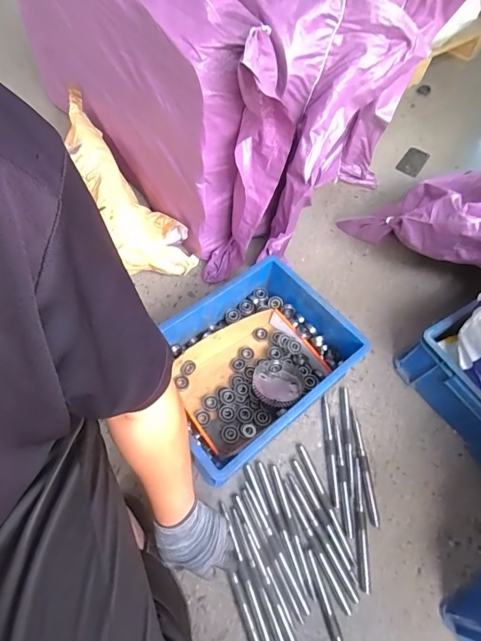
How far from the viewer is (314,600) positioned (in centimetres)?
64.8

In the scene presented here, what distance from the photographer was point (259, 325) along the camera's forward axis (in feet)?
2.90

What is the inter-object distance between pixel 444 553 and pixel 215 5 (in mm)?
1064

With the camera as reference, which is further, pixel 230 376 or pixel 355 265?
pixel 355 265

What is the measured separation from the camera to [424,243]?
35.41 inches

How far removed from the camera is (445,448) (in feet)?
2.63

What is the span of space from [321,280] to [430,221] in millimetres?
288

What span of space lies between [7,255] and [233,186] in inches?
27.67

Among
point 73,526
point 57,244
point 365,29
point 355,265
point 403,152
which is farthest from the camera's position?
point 403,152

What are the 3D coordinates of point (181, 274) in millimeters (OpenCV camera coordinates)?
(-153, -120, 953)

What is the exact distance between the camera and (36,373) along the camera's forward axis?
19.3cm

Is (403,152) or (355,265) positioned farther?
(403,152)

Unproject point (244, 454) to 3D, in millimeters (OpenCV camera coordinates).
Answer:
(5, 221, 624)

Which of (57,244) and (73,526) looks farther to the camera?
(73,526)

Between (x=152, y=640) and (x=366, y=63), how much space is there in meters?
0.86

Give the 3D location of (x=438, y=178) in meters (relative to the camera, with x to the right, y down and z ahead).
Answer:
(0.547, -0.395, 1.045)

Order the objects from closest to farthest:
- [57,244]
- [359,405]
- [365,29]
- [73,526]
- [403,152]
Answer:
[57,244] → [73,526] → [365,29] → [359,405] → [403,152]

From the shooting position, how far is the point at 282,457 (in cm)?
76.0

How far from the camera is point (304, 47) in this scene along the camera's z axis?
664 millimetres

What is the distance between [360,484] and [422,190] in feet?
2.31

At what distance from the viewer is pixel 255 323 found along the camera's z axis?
878mm

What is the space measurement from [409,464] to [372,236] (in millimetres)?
579

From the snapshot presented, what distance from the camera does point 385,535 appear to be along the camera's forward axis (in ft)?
2.34
